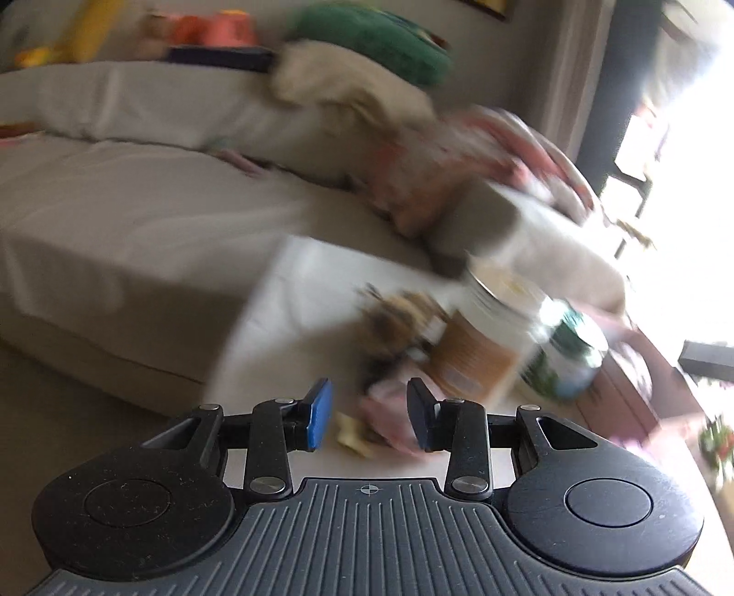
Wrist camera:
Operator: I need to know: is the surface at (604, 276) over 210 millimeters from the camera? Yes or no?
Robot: Yes.
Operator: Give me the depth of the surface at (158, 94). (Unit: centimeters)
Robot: Approximately 74.1 centimeters.
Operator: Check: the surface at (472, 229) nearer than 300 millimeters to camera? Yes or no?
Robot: No.
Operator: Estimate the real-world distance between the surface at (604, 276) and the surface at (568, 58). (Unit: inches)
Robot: Approximately 27.0 inches.
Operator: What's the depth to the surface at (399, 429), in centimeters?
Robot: Approximately 19.6 centimeters.
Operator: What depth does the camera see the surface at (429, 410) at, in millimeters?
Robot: Approximately 104 millimeters.
